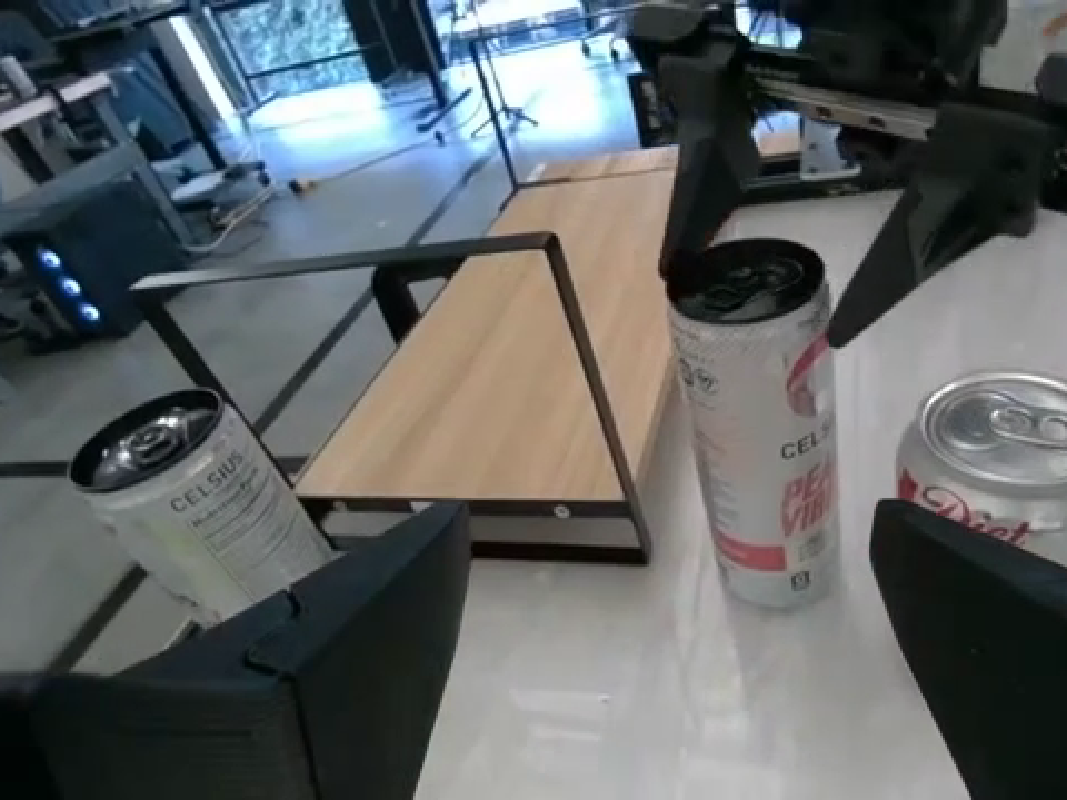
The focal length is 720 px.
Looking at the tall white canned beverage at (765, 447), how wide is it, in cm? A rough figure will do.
5
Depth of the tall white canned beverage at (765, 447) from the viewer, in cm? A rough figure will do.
26
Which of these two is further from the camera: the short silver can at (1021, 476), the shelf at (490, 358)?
shelf
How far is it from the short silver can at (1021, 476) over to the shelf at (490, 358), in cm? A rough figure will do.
33
